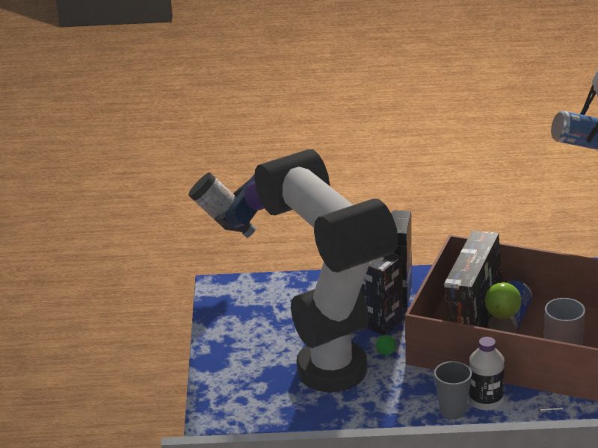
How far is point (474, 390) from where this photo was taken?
10.146 ft

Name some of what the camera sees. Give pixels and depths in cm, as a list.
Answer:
- bottle (216, 201): 344.4 cm

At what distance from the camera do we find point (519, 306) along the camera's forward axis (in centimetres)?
321.3

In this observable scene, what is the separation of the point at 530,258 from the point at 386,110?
2390 mm

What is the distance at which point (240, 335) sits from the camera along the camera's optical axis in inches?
131.53

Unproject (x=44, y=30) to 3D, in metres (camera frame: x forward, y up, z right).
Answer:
(6.363, 0.753, -0.989)

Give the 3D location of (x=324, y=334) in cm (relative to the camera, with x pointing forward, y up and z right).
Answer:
(309.4, -20.8, 4.7)

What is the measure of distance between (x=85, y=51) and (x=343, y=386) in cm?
329.7

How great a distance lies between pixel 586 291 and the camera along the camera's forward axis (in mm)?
3348

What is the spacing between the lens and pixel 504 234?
4.99 m

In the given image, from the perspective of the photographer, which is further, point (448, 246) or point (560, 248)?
point (560, 248)

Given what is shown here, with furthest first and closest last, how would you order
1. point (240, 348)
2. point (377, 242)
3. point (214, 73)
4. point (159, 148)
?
point (214, 73)
point (159, 148)
point (240, 348)
point (377, 242)

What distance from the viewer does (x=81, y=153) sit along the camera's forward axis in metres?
5.54

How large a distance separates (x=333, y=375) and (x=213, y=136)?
8.308ft

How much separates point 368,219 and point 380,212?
0.095ft

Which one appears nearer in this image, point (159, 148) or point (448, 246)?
point (448, 246)

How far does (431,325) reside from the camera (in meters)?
3.16

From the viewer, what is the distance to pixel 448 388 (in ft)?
9.96
